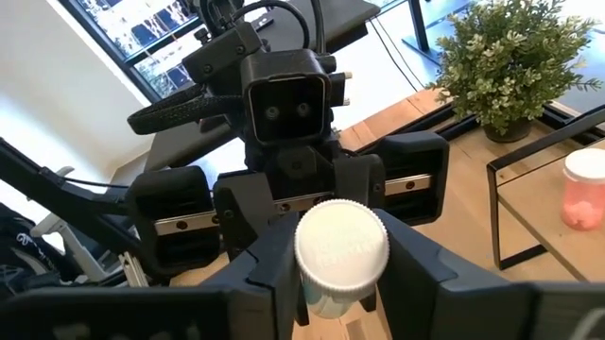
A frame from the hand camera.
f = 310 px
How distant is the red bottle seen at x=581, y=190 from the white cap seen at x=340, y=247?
around 0.207m
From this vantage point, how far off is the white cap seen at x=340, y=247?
around 0.084m
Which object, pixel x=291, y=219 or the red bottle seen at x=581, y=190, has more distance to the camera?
the red bottle seen at x=581, y=190
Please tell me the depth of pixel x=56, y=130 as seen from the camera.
around 2.846m
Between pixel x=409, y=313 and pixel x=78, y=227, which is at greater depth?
pixel x=78, y=227
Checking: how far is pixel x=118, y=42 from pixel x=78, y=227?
around 3.024m
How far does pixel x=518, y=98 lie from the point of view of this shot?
around 0.376m
